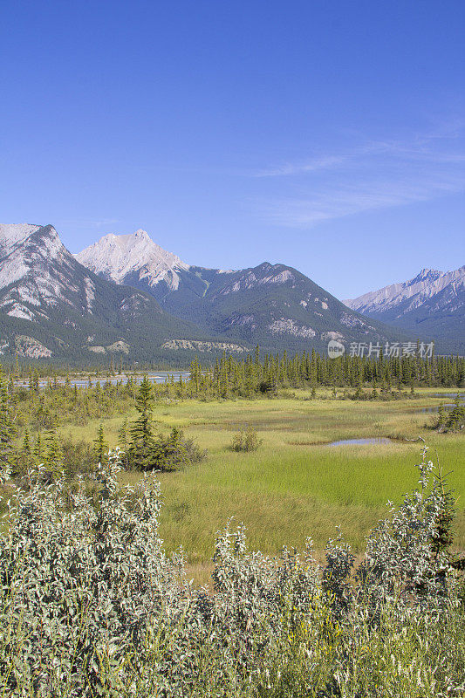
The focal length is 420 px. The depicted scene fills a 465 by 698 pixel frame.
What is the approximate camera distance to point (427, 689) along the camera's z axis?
13.3 feet

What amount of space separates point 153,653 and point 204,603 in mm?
1508

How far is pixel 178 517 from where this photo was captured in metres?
15.9

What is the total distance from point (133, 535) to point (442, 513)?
19.1 feet

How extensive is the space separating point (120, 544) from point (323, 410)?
5878 centimetres

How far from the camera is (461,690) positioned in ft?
14.2

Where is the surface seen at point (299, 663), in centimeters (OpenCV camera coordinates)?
(73, 344, 465)

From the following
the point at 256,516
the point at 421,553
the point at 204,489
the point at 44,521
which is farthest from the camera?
the point at 204,489

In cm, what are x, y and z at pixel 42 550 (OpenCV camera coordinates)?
(-235, 250, 525)

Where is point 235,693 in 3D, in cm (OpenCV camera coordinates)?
(3, 343, 424)

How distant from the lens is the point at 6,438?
78.5 feet

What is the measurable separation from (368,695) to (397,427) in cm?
4112

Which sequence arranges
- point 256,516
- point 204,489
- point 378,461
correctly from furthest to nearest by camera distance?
1. point 378,461
2. point 204,489
3. point 256,516

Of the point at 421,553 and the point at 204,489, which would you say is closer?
the point at 421,553

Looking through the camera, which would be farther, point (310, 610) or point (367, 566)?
point (367, 566)

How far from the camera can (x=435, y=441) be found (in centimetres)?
3161

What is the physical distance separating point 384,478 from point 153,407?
1492 cm

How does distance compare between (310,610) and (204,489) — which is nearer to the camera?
(310,610)

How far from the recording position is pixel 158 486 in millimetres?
5961

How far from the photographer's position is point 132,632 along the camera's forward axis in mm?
4961

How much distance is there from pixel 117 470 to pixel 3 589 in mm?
1779

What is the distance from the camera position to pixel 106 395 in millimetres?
67875

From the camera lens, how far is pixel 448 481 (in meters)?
20.9
